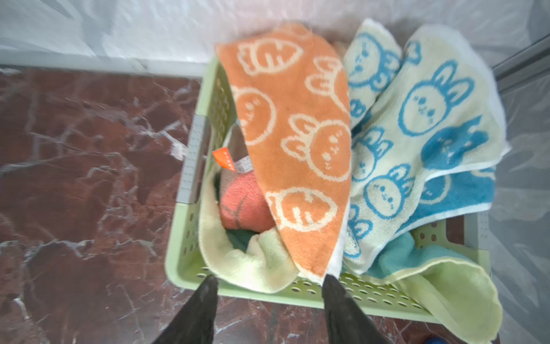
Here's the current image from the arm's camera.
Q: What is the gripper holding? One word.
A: Nothing
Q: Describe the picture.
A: A light green basket full of colourful cloths, some with bunny patterns, sits on a dark reddish-brown marbled surface, with two dark gripper fingers at the bottom edge.
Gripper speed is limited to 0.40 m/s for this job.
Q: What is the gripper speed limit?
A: The gripper speed limit is 0.40 m/s.
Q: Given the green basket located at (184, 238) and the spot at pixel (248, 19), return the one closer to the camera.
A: The green basket located at (184, 238).
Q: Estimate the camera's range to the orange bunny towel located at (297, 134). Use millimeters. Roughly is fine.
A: ~171 mm.
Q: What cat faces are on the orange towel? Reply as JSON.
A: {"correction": "The faces on the orange towel are bunnies, not cats."}
